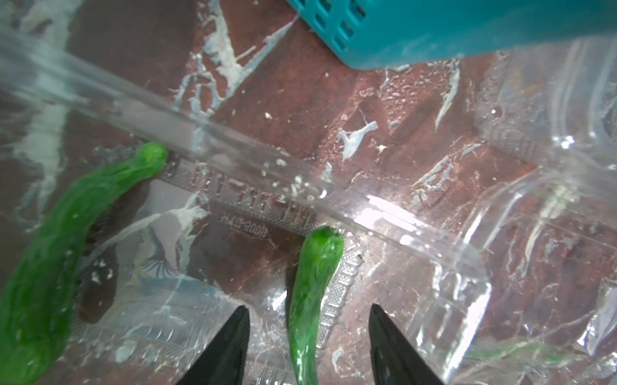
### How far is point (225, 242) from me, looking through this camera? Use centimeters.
11.2 centimeters.

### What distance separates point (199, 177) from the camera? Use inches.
4.1 inches.

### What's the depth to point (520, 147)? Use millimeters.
137 millimeters.

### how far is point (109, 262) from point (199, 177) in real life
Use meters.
0.057 meters.

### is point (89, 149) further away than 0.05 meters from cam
Yes.

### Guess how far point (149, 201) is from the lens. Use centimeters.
10.3 centimeters.

